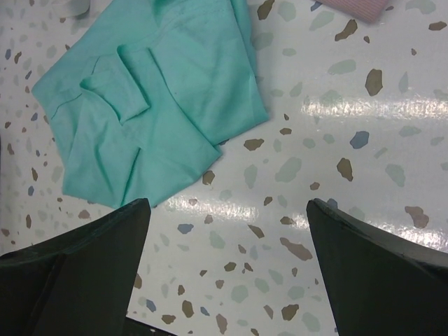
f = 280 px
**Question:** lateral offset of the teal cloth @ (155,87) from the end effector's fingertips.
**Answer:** About 7.1 cm left.

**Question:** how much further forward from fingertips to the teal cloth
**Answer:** 15.1 cm more.

